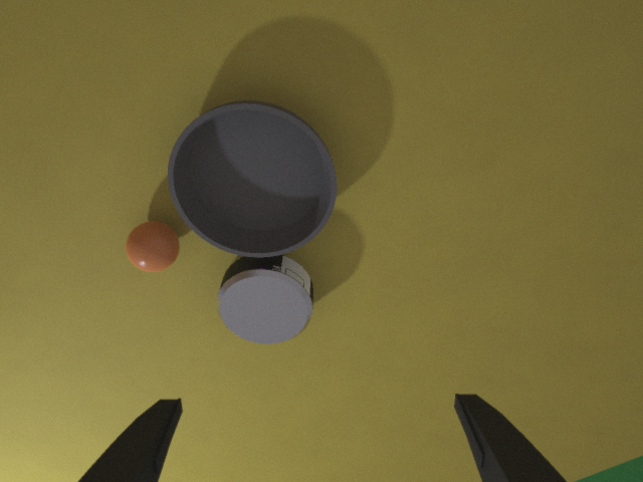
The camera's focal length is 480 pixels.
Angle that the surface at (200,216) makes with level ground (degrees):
77
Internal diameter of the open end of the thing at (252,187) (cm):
11.9
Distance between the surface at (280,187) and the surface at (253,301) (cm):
10.2
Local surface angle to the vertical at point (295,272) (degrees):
0
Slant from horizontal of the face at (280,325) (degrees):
0
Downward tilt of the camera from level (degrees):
58
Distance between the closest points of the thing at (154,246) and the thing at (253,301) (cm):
4.4
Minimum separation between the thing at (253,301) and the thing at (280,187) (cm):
1.1
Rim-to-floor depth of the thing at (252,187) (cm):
2.7
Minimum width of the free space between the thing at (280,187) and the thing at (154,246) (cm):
2.2
